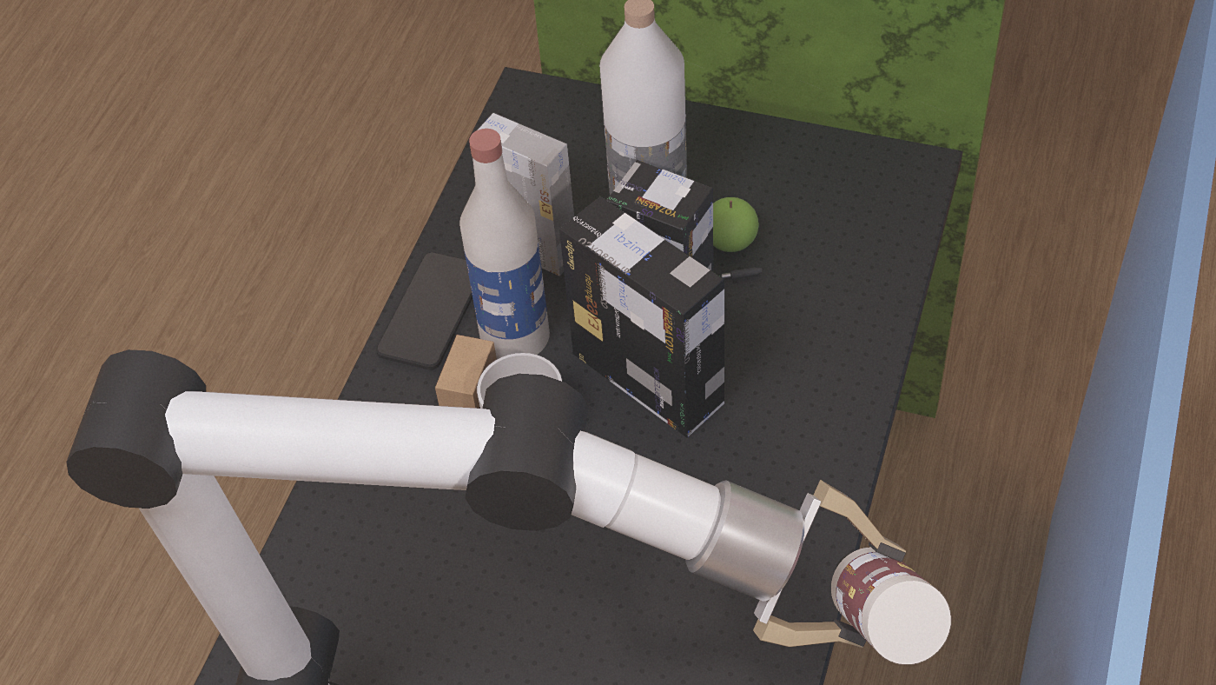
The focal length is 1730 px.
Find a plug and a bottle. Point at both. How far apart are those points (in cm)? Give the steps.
Plug: at (743, 273), depth ~ 191.8 cm
Bottle: at (503, 256), depth ~ 173.2 cm
Offset in the image plane ~ 25.4 cm
Depth offset = 191.8 - 173.2 = 18.6 cm
Distance = sqrt(offset in the image plane**2 + depth offset**2) = sqrt(25.4**2 + 18.6**2) = 31.5 cm
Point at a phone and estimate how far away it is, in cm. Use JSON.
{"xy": [428, 313], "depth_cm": 190.6}
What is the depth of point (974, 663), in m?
2.41
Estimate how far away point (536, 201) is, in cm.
185.7
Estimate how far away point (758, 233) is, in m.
1.96
